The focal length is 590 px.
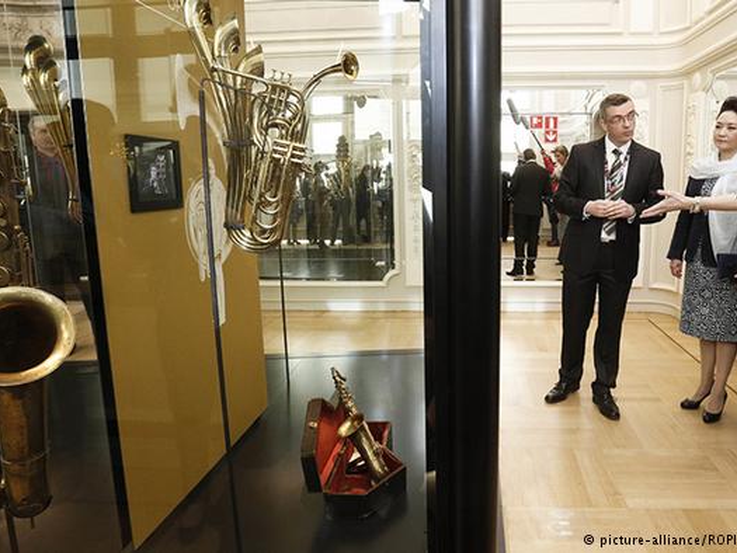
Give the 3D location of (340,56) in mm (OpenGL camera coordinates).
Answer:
(-54, 430, -1150)

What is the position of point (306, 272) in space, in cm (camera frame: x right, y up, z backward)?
(-13, 1, -125)

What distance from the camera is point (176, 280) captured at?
1.41 m

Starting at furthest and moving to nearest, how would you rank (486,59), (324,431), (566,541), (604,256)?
(604,256) > (566,541) > (324,431) > (486,59)

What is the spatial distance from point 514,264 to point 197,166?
15.5 feet

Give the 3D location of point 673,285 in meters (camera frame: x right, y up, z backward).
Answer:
(2.78, -0.08, -5.20)

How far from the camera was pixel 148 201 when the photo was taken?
1.42 metres

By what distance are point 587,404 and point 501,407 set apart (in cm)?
49

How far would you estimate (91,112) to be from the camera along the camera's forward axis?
4.33 ft

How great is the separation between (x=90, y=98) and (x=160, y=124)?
0.15 metres

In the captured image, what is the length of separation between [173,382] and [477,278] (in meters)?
0.88

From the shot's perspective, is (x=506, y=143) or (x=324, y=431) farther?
(x=506, y=143)

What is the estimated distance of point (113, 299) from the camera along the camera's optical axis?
1.42 meters

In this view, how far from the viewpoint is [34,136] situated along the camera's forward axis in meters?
1.24

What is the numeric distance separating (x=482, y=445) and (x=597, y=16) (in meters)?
5.15

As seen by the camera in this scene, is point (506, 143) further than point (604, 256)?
Yes

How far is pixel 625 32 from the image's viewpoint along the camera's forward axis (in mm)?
5060

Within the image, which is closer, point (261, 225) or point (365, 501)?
point (261, 225)

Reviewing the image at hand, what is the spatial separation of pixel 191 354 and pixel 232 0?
32.0 inches

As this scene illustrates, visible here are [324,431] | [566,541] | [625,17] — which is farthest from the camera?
[625,17]

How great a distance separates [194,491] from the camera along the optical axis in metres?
1.54

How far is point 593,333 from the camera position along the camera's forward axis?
4.75 metres

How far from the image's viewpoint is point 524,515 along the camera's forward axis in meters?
2.26
